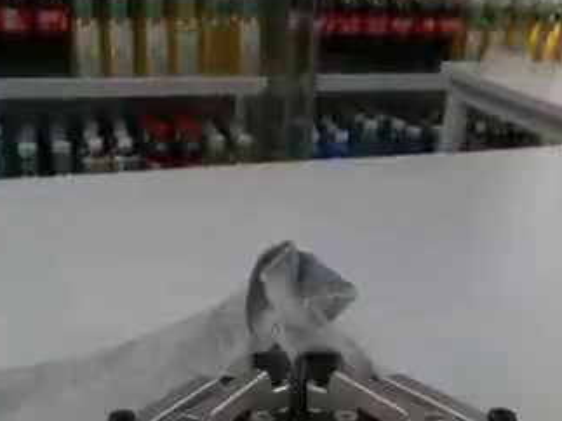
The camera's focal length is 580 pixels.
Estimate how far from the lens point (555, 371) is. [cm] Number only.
34.5
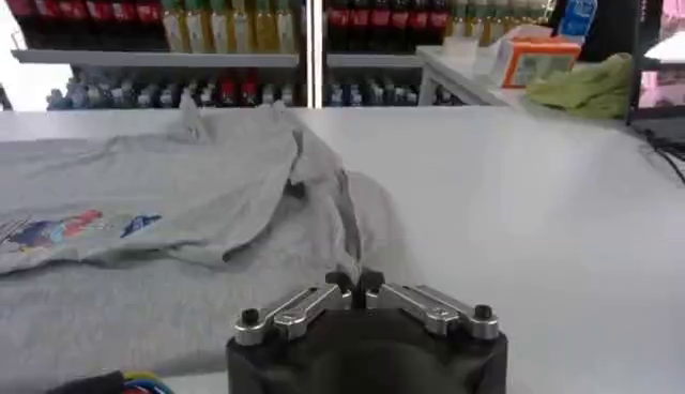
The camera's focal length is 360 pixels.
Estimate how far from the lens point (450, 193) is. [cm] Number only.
38.4
